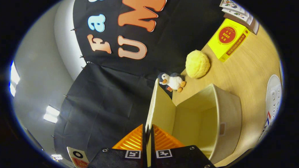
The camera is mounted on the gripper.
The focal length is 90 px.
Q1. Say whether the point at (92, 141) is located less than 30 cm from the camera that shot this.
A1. nope

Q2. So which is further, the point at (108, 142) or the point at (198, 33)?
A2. point at (108, 142)

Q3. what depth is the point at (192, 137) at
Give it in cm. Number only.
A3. 28.5

